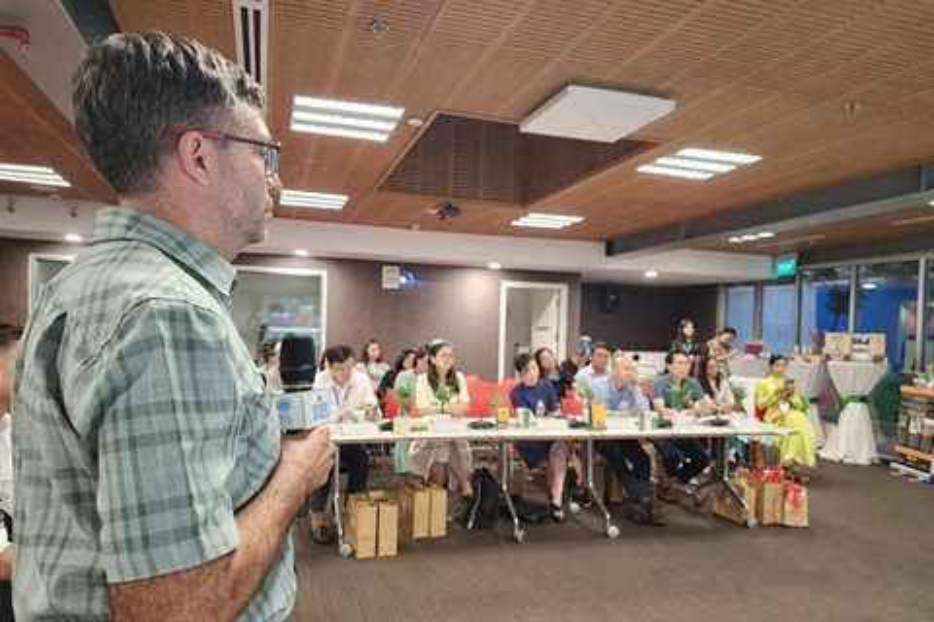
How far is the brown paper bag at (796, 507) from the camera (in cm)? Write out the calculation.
Edge pixels: (795, 483), (796, 527)
Physical size ≈ 34.9 cm
Size in pixels = √((796 − 795)² + (527 − 483)²) = 44 px
Focal length ≈ 610 px
Depth = focal length × physical size ÷ size in pixels = 610 × 34.9 ÷ 44 = 483.8 cm
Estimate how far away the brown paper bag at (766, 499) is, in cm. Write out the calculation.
Edge pixels: (768, 481), (768, 525)
Physical size ≈ 35.4 cm
Size in pixels = 525 − 481 = 44 px
Depth = focal length × physical size ÷ size in pixels = 610 × 35.4 ÷ 44 = 490.8 cm
